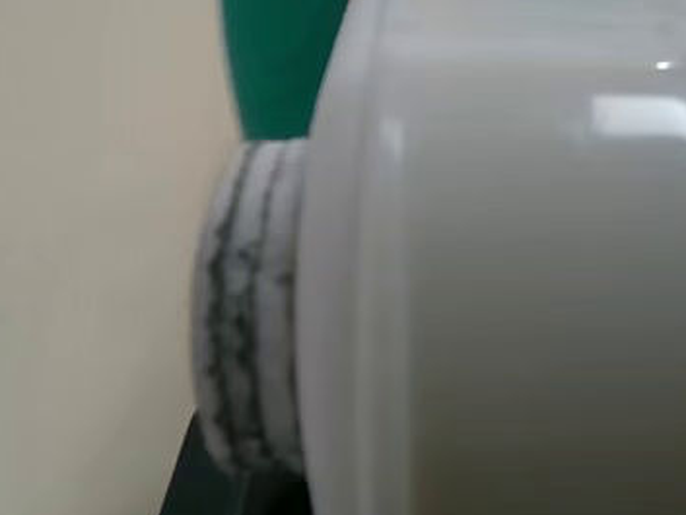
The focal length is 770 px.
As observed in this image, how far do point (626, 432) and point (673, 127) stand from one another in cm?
2.6

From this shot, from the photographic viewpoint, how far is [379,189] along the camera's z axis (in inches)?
2.55

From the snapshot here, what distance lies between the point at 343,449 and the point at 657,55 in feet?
0.15

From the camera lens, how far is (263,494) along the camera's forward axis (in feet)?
0.25

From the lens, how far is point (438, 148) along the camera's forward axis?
0.212 ft

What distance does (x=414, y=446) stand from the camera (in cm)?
6.5

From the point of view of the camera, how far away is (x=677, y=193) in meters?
0.06

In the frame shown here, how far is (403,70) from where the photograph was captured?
0.224 ft

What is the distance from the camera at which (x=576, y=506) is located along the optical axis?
6.3cm

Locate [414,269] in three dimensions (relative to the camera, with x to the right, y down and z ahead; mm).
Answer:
(6, 1, 64)

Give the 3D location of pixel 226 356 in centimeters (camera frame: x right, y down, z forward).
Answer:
(-1.0, 0.9, 7.0)

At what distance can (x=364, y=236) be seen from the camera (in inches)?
2.57

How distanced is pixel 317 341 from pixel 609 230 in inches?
1.05

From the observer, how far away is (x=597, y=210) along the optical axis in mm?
61

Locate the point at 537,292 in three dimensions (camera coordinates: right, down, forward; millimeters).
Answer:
(16, 3, 62)

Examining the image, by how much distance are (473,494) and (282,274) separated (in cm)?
2.5
